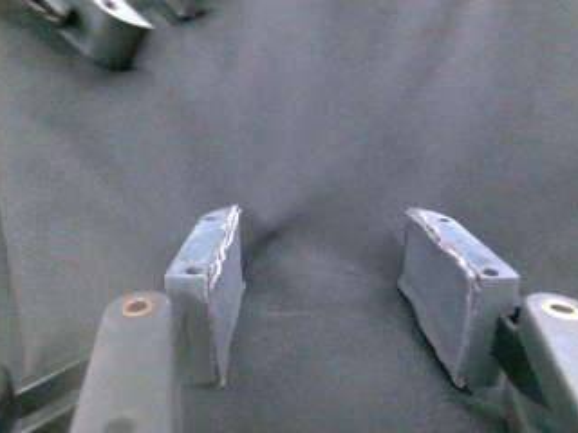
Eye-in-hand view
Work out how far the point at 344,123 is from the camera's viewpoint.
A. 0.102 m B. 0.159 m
B. 0.159 m
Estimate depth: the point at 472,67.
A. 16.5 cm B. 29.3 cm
A. 16.5 cm
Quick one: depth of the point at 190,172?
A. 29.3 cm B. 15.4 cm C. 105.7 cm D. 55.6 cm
B. 15.4 cm
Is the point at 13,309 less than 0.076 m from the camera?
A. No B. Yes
A. No
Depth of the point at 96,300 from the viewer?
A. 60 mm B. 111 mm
B. 111 mm
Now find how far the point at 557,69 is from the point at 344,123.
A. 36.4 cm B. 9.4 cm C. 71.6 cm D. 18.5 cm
B. 9.4 cm
